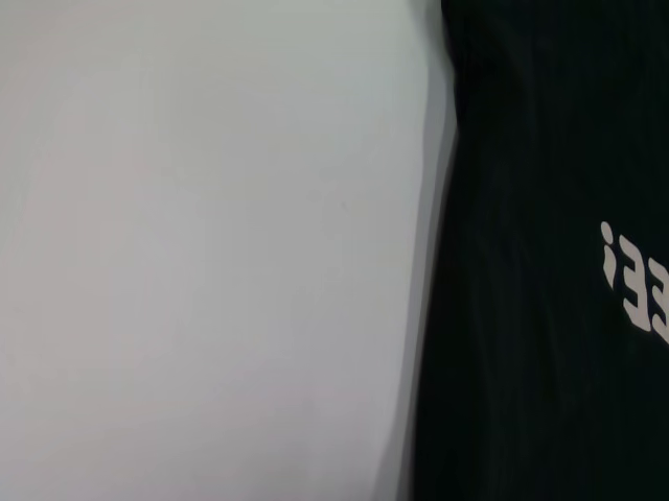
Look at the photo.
Distance to the spot at <312, 243> exceeds distance to the spot at <121, 252> by how much?
The gap is 46 millimeters.
How far back from the lens is the spot at <45, 455>?
Around 133 millimeters.
how far is the spot at <197, 179> from the spot at <45, 455> in real life
80 millimeters or so.
I need to know if the spot at <594, 314> is closer than 200 millimeters to the camera. True or false?
False
Determine whether the spot at <66, 402> or the spot at <197, 179> is closer to the camera.
It's the spot at <66, 402>.
Looking at this photo, what's the depth of the spot at <389, 415>?
Approximately 207 millimeters.
Judging from the image, how far is the spot at <121, 252> from the spot at <389, 415>?
Approximately 102 millimeters.
